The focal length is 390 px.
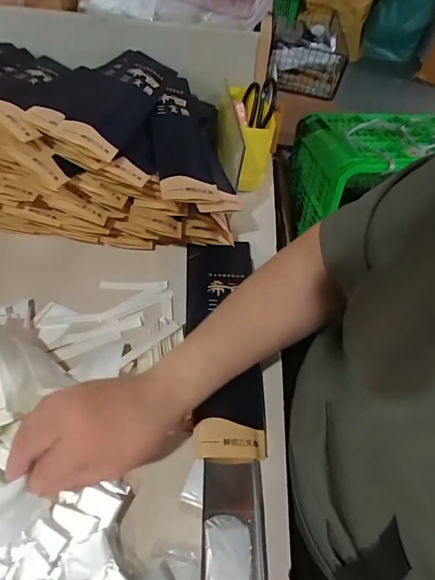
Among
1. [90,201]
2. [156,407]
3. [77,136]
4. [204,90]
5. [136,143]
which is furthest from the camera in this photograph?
[204,90]

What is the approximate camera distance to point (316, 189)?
2.820 feet

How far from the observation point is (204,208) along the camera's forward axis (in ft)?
1.609

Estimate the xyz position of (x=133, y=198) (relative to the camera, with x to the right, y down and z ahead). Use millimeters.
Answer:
(-111, -121, 510)

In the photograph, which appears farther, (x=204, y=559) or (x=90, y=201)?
(x=90, y=201)

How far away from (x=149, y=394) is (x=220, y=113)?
48.4 centimetres

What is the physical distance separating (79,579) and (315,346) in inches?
11.55

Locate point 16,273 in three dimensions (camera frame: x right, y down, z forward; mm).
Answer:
(-272, -22, 529)

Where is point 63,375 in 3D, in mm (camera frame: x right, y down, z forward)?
(-169, 94, 432)

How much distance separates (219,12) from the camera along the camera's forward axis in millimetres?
593

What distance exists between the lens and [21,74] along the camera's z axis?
1.873ft

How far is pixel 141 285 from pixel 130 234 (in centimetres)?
7.9

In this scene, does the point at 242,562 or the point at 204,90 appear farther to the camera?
the point at 204,90

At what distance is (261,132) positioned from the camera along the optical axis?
0.575 m

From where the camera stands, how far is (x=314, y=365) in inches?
16.42

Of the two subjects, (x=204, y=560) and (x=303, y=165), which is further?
(x=303, y=165)

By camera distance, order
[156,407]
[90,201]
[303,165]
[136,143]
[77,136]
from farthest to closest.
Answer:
[303,165], [136,143], [90,201], [77,136], [156,407]

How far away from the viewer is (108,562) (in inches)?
13.19

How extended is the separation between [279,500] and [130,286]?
312 mm

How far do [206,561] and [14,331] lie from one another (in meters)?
0.307

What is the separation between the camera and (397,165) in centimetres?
72.7

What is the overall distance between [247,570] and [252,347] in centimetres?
18.8

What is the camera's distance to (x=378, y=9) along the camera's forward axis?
7.228 ft
